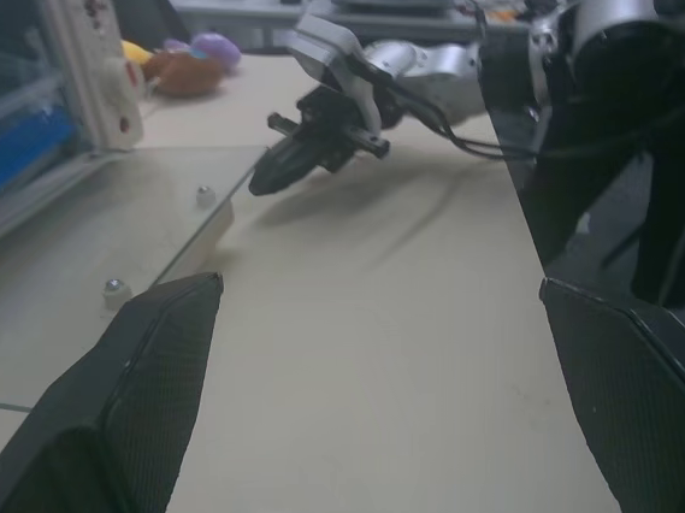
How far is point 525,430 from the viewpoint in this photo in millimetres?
218

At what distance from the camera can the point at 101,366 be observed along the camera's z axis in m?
0.063

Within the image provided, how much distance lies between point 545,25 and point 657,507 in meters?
0.379

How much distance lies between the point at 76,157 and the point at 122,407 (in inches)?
15.84

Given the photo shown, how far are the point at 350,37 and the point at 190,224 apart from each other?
177mm

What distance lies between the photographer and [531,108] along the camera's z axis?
1.281 feet

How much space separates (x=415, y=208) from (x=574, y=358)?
305 millimetres

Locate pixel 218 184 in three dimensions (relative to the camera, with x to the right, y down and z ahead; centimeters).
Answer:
(-9.0, -5.2, 34.9)

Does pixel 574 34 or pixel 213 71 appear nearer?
pixel 574 34

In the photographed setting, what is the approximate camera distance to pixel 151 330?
6.9 centimetres

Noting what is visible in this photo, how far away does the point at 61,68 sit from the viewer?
1.244 feet

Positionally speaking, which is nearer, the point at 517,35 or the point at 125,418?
the point at 125,418

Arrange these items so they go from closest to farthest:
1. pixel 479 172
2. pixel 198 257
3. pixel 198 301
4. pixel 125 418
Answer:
pixel 125 418
pixel 198 301
pixel 198 257
pixel 479 172

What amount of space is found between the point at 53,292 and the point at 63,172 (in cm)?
14.4

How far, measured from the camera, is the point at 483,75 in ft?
1.271

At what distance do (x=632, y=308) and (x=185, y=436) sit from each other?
76mm

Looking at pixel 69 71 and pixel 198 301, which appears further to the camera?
pixel 69 71

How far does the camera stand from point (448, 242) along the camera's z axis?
0.349 m

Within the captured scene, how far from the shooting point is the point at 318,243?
0.346m

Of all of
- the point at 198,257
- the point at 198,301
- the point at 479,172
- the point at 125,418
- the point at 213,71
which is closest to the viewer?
the point at 125,418

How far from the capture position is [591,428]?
0.079 metres

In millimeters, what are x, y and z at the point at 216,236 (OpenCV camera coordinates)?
(-85, -13, 321)

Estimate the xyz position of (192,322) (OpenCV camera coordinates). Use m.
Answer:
(-0.026, 0.011, 0.082)
